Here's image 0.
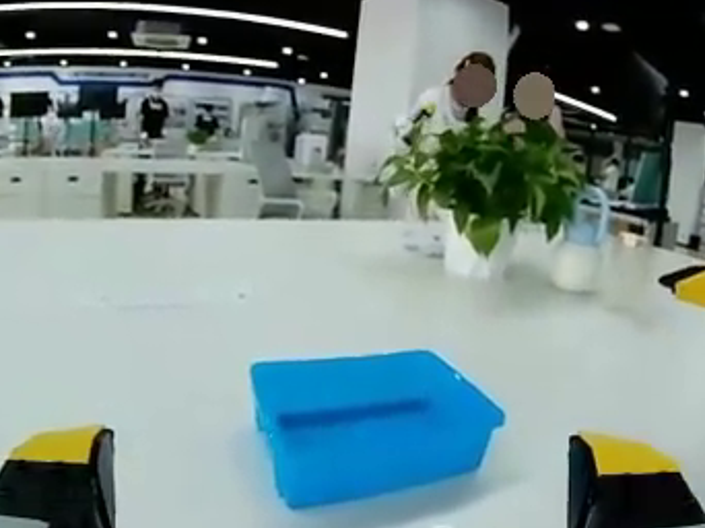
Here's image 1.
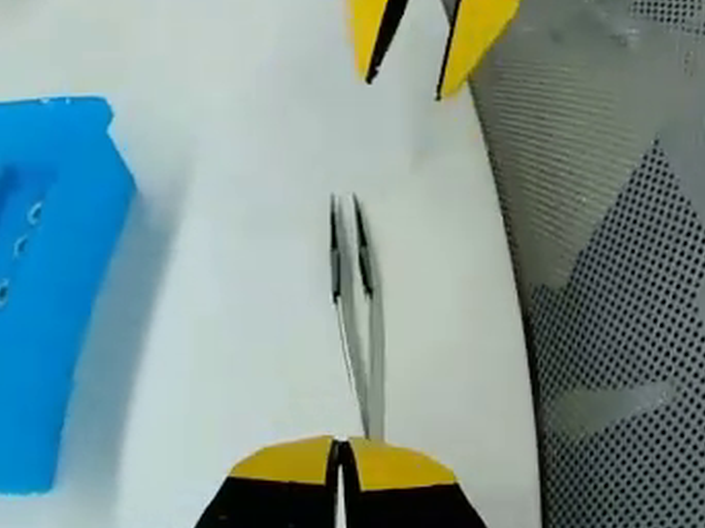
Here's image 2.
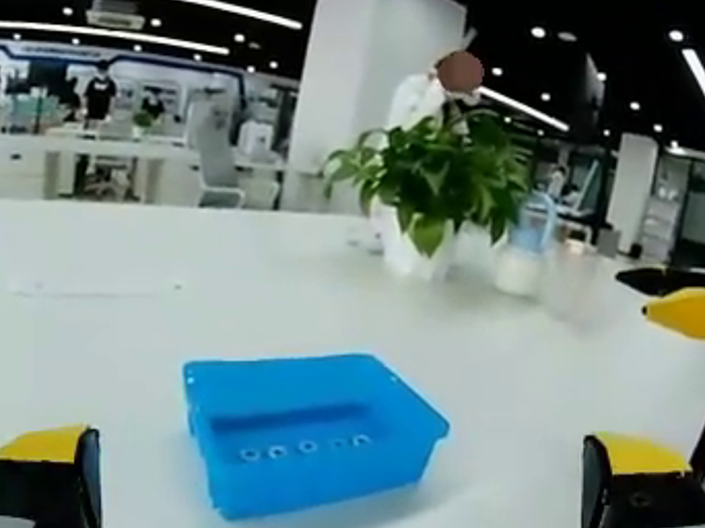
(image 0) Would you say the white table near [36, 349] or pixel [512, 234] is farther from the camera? pixel [512, 234]
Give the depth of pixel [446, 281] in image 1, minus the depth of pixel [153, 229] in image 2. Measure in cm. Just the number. -65.4
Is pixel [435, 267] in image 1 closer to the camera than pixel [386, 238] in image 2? Yes
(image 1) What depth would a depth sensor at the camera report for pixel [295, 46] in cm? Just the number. 24.0
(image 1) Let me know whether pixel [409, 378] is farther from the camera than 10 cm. Yes
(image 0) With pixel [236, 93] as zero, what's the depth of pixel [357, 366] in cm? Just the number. -444.6
